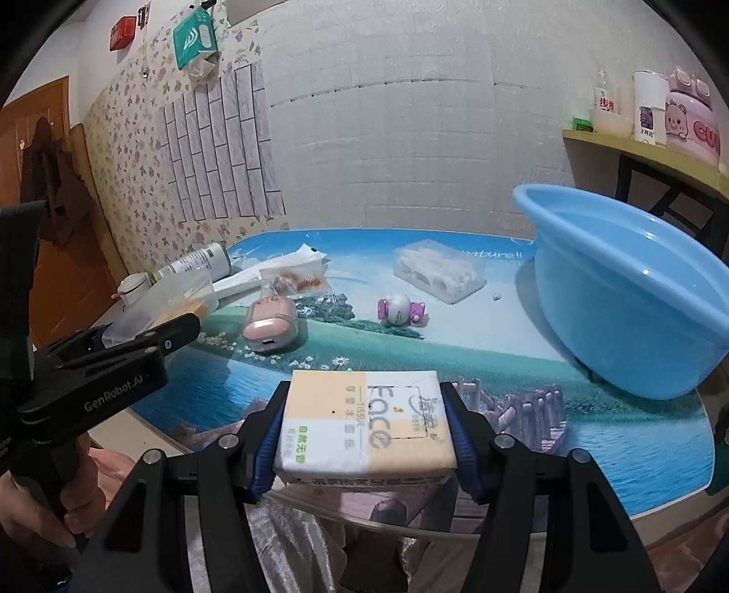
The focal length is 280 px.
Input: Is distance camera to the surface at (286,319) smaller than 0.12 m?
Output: no
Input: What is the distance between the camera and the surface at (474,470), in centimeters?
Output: 6.6
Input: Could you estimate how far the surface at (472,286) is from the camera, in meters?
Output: 0.234
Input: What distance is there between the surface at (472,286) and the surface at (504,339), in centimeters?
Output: 6.5
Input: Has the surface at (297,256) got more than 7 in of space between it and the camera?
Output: yes
